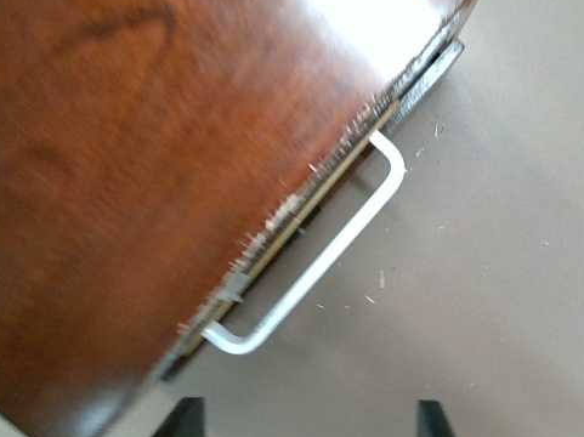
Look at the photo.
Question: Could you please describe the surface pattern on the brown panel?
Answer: It has a glossy reddish-brown finish with darker, wood-like streaks.

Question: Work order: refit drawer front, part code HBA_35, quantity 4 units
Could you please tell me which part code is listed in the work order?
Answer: The part code is HBA_35.

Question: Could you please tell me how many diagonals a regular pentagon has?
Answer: A regular pentagon has five diagonals.

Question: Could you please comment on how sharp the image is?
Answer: The image is rather soft and blurry, with little fine detail.

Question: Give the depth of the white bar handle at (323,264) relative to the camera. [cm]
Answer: That's 31.5 cm.

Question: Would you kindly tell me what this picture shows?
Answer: It shows a close view of a shiny reddish-brown wooden panel with a rough, chipped edge and a white bar handle, above a plain greyish surface scattered with small pale flecks, with two dark tips at the bottom edge.

